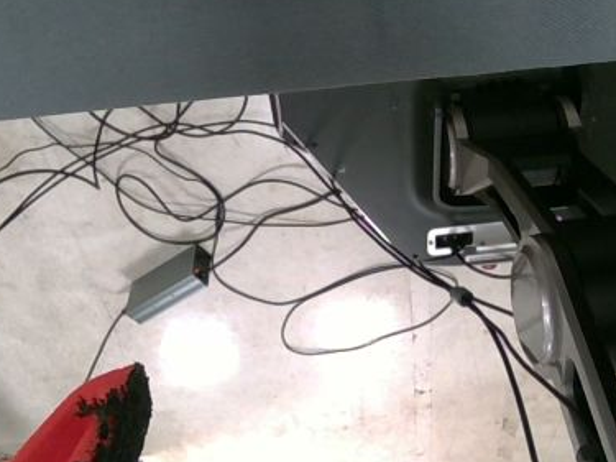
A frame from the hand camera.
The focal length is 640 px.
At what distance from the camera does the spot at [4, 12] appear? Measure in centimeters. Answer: 18.6
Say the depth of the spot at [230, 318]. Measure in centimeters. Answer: 156.8
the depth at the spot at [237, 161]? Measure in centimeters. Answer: 127.8
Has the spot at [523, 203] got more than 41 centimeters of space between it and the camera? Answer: Yes.
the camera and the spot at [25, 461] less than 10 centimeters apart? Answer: Yes.
